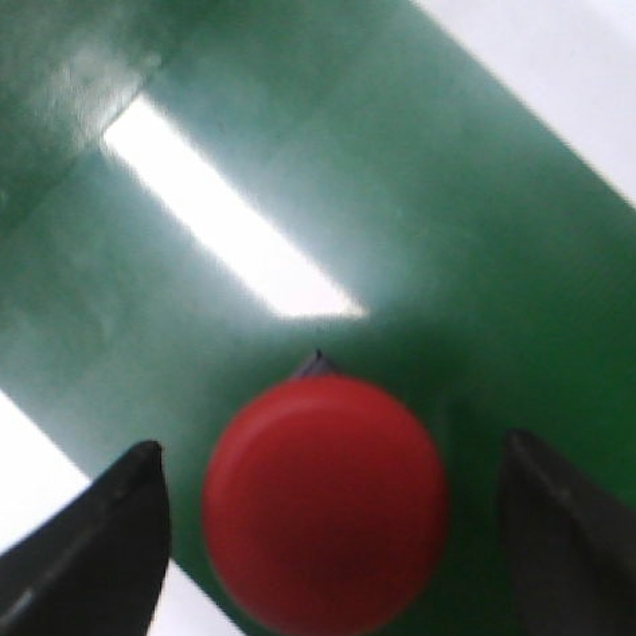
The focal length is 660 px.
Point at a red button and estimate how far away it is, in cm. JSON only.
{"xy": [326, 494], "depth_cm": 11.0}
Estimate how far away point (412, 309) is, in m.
0.175
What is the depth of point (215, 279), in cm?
17.7
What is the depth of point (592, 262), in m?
0.173
